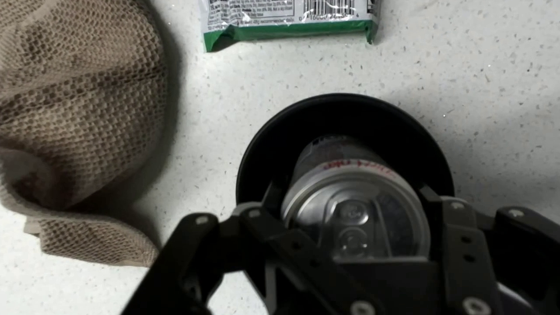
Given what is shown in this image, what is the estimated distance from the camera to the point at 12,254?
0.315 metres

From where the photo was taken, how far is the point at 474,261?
8.8cm

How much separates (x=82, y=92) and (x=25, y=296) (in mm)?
245

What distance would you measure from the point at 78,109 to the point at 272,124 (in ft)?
0.436

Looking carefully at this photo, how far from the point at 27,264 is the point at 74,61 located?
212 millimetres

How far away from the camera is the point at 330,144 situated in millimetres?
162

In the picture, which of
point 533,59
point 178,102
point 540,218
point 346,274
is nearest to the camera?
point 346,274

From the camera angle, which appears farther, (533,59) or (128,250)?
(128,250)

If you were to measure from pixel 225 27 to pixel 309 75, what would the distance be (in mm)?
67

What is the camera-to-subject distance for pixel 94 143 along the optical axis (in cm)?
21.5

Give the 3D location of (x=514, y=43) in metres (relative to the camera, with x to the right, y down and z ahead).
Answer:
(0.149, -0.074, 0.207)

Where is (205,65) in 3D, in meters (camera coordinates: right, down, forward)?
(-0.058, -0.070, 0.245)

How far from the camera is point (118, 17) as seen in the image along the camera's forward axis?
23.5 centimetres

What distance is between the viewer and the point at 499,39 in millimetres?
208

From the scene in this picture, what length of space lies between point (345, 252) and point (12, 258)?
0.353 metres

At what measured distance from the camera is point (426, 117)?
22.3cm

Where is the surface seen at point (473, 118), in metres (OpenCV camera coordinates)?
(0.129, -0.026, 0.217)

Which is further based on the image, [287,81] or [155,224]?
[155,224]

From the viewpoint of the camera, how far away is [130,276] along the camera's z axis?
29.1 cm

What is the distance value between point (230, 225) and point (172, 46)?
17.9 cm

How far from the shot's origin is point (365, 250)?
4.84 inches

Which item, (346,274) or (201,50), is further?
(201,50)

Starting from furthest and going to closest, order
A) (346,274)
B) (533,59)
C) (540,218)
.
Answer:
(533,59) → (540,218) → (346,274)
